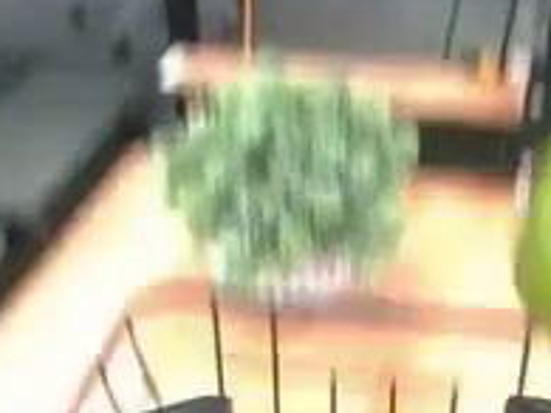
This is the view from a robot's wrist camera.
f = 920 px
In camera coordinates, the point at (382, 35) has a depth of 3.076 m.
When the point at (77, 125) and the point at (490, 117) are compared by camera distance, the farther is the point at (77, 125).
Between the point at (445, 190) and the point at (24, 343), the object deeper in the scene is the point at (445, 190).
The distance from the camera to the point at (368, 4) is 3.318 m.
The point at (24, 343) and the point at (445, 190) are 0.310 m apart.
